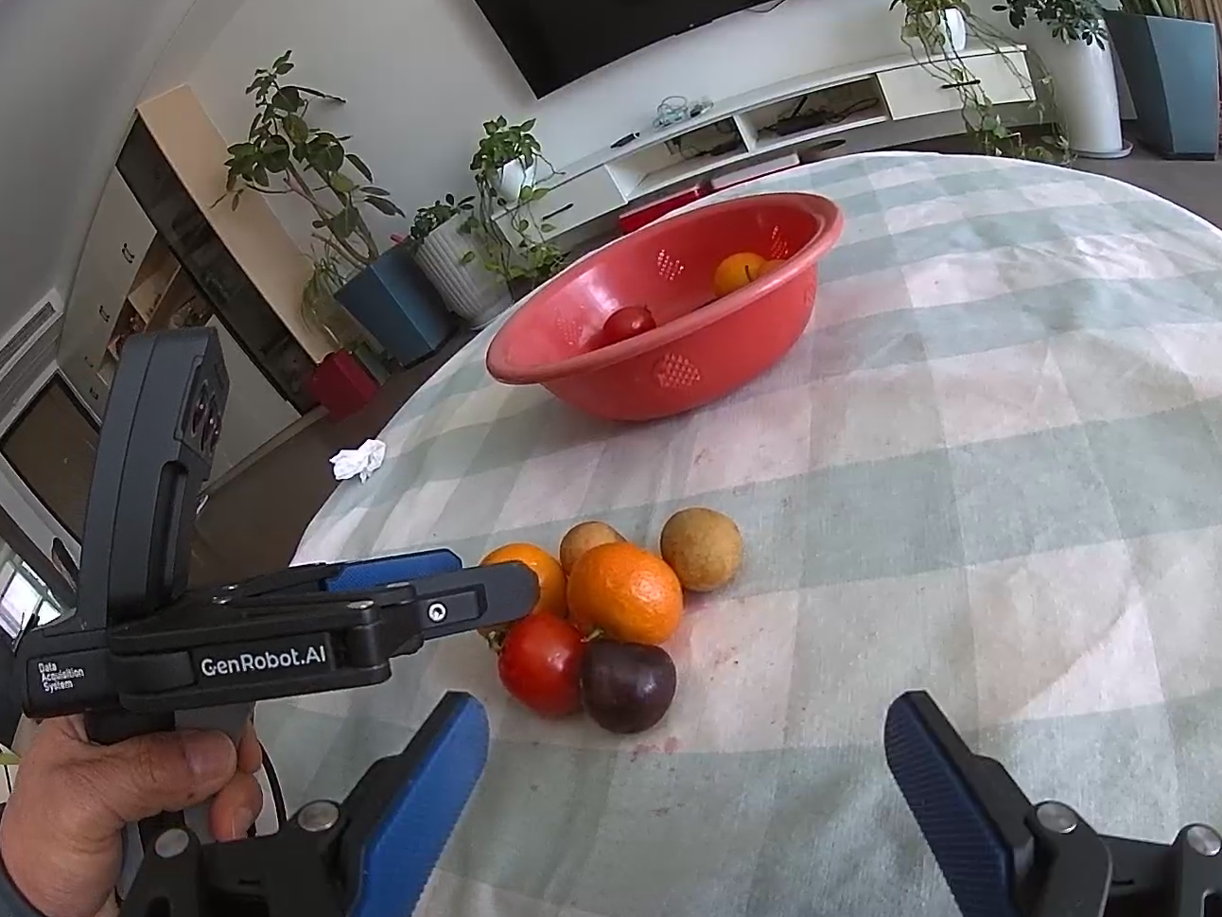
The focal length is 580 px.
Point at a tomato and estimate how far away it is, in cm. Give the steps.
Pixel: (541, 647)
Edges: (535, 710), (546, 613)
Size in the image = √((546 − 535)² + (710 − 613)²) = 98 px
Real size ≈ 3.1 cm
Distance from the camera = focal length × real size / size in the image = 580 × 3.1 / 98 = 18.3 cm
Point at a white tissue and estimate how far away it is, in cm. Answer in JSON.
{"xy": [352, 464], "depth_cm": 41.2}
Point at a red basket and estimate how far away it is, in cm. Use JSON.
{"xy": [709, 344], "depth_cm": 22.5}
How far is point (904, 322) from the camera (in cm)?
24.8
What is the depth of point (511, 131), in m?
1.763
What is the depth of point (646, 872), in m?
0.137
